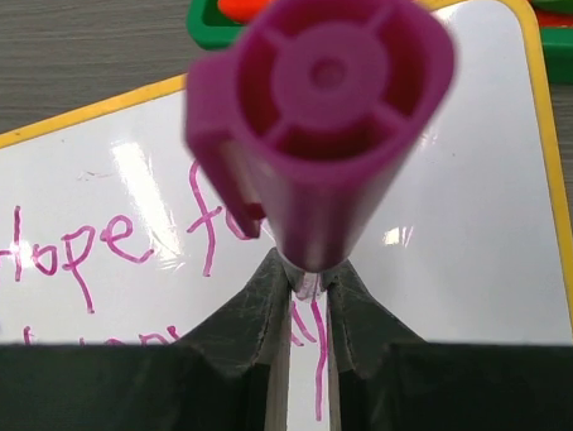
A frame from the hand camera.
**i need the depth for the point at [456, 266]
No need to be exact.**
20 centimeters.

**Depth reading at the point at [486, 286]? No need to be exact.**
About 20 centimeters from the camera.

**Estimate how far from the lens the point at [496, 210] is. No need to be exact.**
That's 19 centimeters.

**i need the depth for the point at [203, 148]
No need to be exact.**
6 centimeters.

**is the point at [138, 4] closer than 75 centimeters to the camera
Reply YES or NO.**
YES

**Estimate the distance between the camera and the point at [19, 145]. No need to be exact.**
Close to 22 centimeters.

